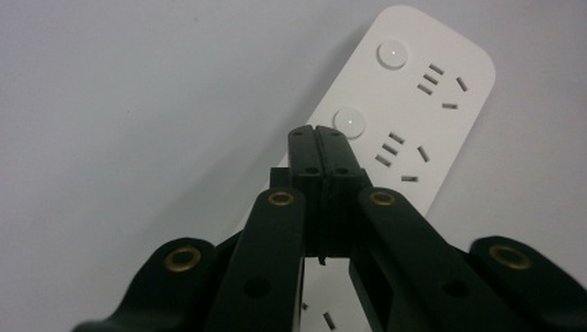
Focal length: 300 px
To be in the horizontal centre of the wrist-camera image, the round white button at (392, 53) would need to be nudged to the left.
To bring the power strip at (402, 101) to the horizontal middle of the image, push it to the left.
